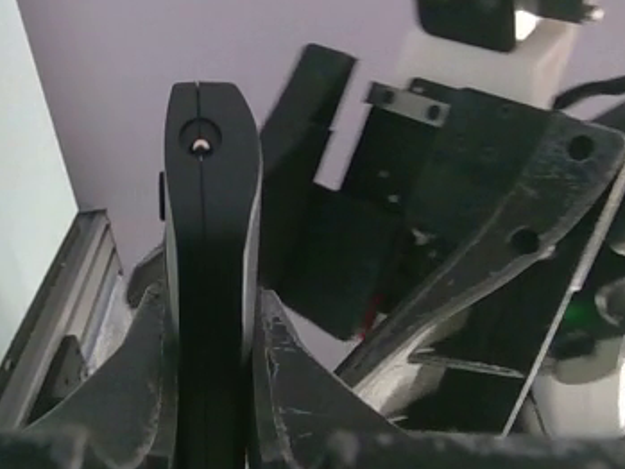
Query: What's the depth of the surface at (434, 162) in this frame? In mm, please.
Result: About 247 mm.
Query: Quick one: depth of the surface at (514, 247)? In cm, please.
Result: It's about 20.5 cm away.
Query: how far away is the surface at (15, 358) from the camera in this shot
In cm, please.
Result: The surface at (15, 358) sits about 47.8 cm away.
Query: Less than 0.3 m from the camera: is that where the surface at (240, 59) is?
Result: No
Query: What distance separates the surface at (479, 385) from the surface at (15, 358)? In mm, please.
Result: About 368 mm.
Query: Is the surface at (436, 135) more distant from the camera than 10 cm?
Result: Yes
